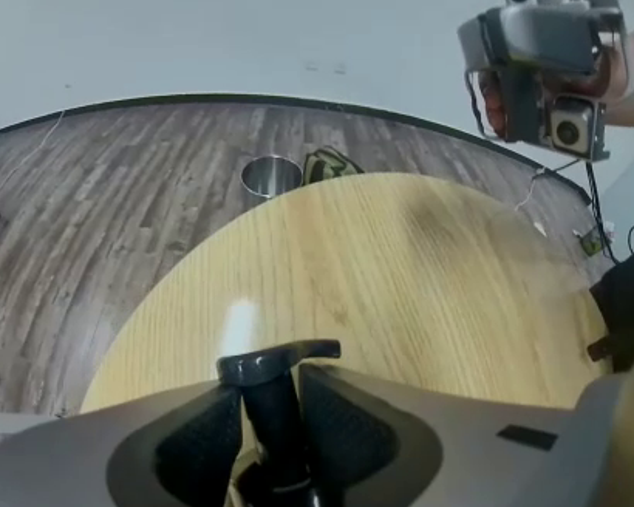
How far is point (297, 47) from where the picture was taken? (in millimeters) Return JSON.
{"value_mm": 1444}
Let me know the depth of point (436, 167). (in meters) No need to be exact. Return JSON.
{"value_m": 1.69}
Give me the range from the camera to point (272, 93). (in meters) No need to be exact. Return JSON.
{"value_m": 1.75}
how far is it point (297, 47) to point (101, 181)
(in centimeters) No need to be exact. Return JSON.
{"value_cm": 174}
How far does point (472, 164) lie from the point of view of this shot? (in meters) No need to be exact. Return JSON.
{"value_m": 1.87}
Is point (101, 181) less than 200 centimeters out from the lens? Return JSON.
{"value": true}
